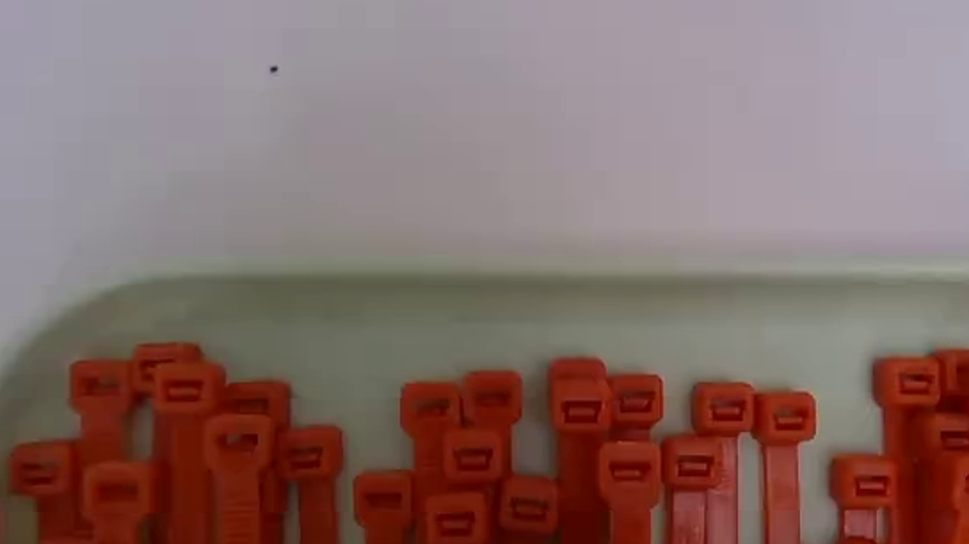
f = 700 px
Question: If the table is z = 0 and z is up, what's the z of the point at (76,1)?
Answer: 0.0 centimetres

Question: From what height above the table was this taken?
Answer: 11.7 centimetres

